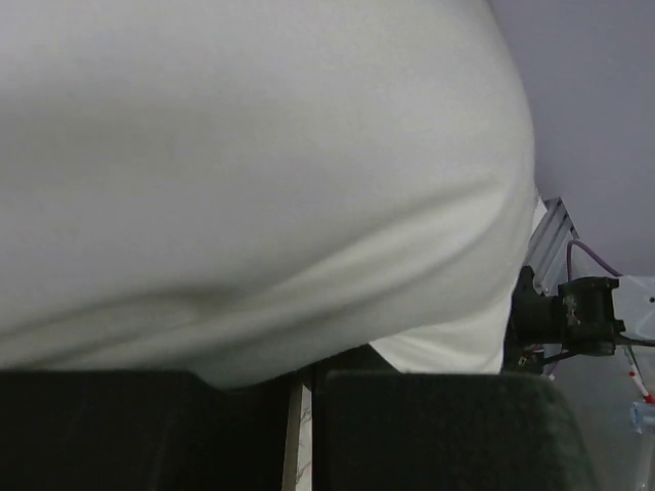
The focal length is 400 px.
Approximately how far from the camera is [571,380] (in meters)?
0.64

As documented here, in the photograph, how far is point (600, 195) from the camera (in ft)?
2.27

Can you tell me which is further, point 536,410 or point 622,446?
point 622,446

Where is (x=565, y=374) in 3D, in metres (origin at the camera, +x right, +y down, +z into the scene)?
(0.369, 0.195, 0.626)

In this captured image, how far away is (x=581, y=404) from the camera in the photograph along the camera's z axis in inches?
25.26

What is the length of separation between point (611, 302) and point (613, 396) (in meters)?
0.41

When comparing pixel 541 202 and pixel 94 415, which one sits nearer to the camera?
pixel 94 415

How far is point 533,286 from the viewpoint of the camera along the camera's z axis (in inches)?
23.90

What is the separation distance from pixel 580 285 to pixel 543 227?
0.786ft

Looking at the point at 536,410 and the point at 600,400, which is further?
the point at 600,400

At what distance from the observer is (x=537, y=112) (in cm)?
67.0

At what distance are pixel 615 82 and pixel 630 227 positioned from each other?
0.831 feet

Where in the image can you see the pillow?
(256,174)

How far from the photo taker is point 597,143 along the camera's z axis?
651 millimetres

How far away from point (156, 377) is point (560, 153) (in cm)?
79.5

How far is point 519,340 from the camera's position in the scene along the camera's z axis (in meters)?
0.55

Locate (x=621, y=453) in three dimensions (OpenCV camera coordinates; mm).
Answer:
(512, 357, 700)

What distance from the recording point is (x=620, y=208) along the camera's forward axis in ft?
2.25
